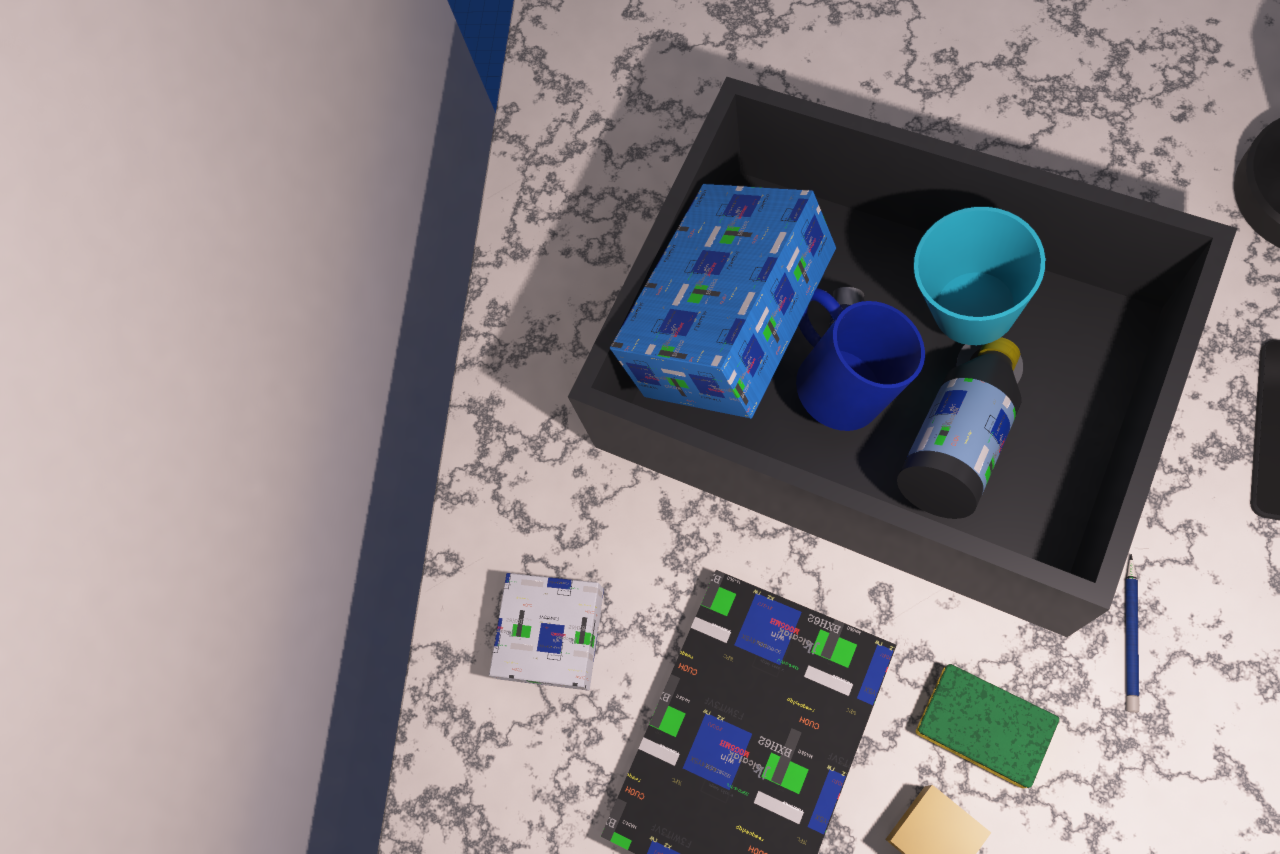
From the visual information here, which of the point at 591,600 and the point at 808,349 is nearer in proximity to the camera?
the point at 591,600

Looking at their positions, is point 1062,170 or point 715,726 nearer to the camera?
point 715,726

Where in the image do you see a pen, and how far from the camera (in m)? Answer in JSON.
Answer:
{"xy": [1132, 639], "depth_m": 0.813}

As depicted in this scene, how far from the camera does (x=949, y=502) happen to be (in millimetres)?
804

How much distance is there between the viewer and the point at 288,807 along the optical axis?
3.012 feet

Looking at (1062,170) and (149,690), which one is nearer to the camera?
(149,690)

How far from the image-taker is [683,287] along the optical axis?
0.809m

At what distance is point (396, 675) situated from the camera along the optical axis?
114.9 centimetres

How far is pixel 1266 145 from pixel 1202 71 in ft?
0.359

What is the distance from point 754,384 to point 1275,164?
0.483 m

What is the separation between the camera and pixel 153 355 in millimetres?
702

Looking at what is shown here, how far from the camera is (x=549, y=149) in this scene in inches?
40.72

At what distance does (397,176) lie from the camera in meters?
1.089

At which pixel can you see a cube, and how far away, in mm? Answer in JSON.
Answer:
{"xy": [937, 827], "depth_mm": 752}

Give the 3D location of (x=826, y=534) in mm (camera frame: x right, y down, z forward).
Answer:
(146, 84, 859)

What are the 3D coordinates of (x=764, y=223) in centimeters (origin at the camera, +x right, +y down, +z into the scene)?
(9.2, -15.0, 81.1)

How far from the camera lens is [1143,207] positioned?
80.6cm

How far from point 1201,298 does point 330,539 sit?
0.727 meters

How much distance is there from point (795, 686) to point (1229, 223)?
0.534 m
